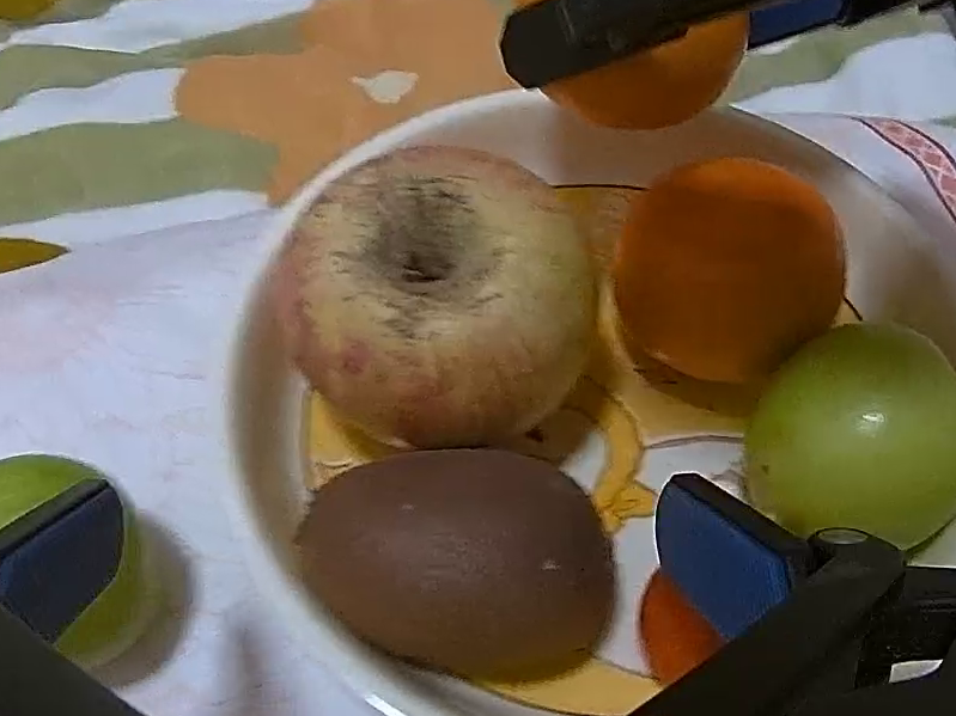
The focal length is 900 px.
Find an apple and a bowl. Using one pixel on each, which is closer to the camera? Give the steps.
Apple: at (433, 289), depth ≈ 18.3 cm
Bowl: at (639, 424), depth ≈ 22.3 cm
Comparison: 18.3 < 22.3
Closer to the camera: apple
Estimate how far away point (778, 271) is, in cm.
19.6
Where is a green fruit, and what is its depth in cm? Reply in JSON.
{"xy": [865, 435], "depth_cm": 16.6}
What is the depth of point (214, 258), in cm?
28.3
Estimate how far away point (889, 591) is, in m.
0.084
